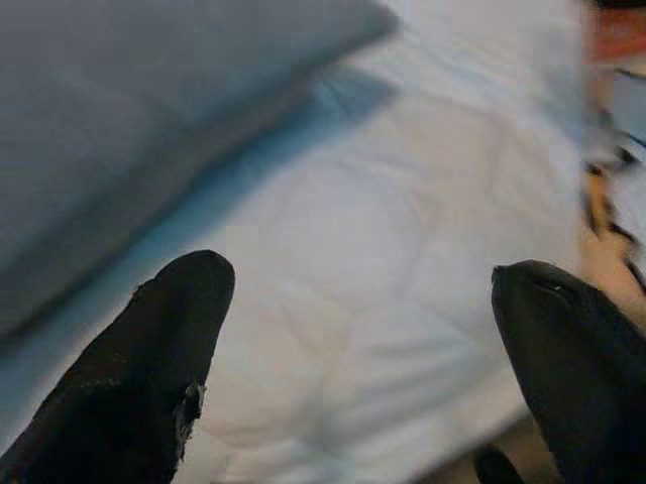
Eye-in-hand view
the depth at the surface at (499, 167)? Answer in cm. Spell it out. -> Thirty-two centimetres
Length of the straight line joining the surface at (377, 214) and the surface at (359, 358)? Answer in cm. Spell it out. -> Ten centimetres
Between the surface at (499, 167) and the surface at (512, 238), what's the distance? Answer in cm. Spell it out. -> Six centimetres
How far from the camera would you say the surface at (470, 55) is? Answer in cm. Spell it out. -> Forty centimetres
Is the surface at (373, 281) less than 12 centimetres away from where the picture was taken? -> No
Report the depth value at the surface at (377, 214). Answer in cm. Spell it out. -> Thirty centimetres
